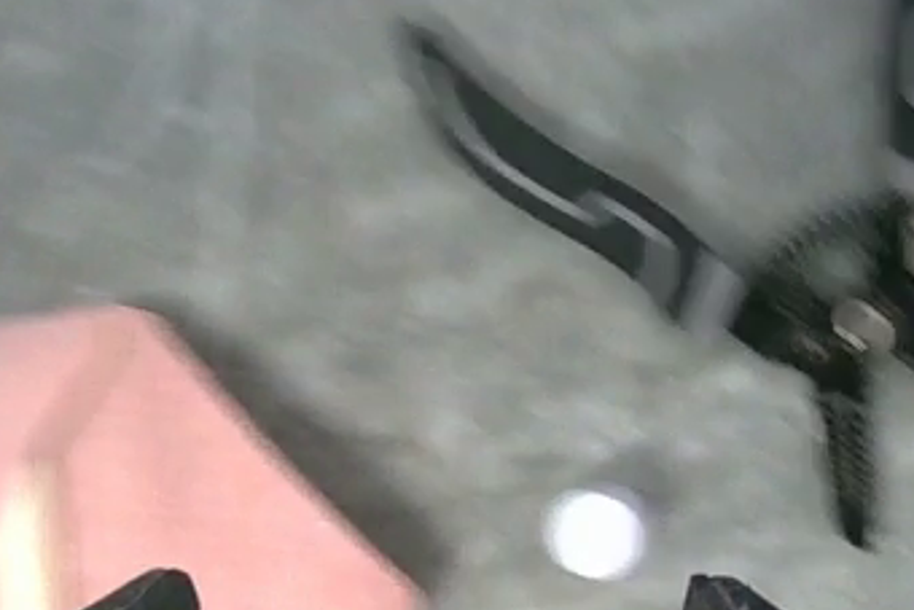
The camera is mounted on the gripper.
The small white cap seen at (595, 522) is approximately 2.3 cm in width.
